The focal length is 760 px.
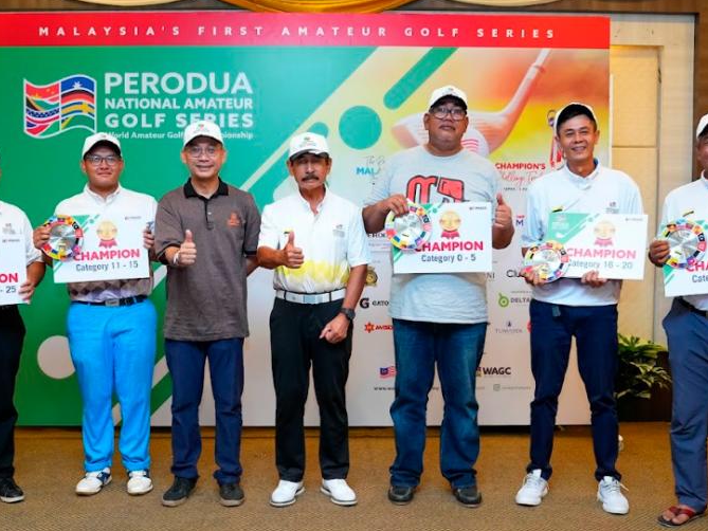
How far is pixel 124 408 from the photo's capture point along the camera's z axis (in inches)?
140

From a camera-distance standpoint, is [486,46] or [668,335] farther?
[486,46]

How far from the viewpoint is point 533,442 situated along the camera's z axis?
11.4ft

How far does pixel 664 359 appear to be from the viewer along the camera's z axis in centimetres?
531

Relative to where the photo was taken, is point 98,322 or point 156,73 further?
point 156,73

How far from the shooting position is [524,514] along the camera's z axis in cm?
331

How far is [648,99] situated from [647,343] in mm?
1682

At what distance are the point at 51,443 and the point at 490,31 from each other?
368cm

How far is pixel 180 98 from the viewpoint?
469cm

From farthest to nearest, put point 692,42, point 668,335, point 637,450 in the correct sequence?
1. point 692,42
2. point 637,450
3. point 668,335

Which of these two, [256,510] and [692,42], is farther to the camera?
[692,42]

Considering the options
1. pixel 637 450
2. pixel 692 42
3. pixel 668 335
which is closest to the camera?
pixel 668 335

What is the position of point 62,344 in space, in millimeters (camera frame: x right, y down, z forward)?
(-1803, 489, 4662)

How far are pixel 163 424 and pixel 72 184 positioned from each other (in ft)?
5.22

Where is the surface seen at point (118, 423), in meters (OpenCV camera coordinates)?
(-1.50, 1.00, 4.77)

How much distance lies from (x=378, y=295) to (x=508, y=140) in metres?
1.26

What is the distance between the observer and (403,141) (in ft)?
15.7

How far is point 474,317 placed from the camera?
3.32 metres

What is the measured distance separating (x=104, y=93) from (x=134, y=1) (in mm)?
758

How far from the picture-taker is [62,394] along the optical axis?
467 centimetres

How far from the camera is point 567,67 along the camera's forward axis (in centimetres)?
476

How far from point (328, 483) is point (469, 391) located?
777 millimetres

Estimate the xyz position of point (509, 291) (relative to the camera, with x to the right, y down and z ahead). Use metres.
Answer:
(0.98, 0.17, 4.82)
